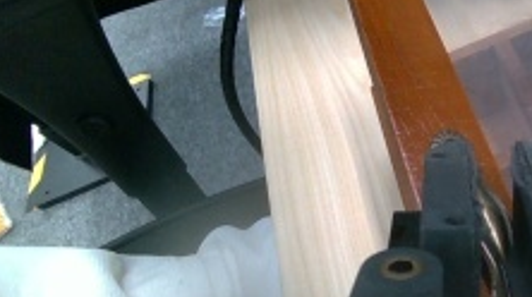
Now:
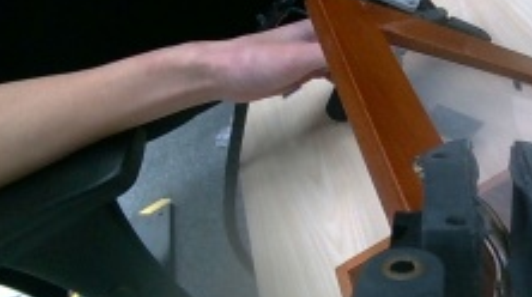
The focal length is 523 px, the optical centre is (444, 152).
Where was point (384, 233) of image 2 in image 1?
hidden
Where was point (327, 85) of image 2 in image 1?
out of view
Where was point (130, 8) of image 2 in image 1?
out of view
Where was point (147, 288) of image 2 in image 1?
[123, 126]
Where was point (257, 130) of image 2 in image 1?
out of view
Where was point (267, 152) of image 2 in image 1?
out of view
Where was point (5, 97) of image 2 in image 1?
out of view
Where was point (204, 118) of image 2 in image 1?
out of view
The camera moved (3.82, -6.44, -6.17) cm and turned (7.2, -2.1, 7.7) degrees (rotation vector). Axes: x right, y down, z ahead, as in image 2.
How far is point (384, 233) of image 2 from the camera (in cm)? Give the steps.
In image 1: hidden, so can't triangulate
Depth by eye ≈ 38.0 cm
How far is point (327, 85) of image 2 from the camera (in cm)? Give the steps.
In image 1: out of view, so can't triangulate
Depth by eye ≈ 52.0 cm
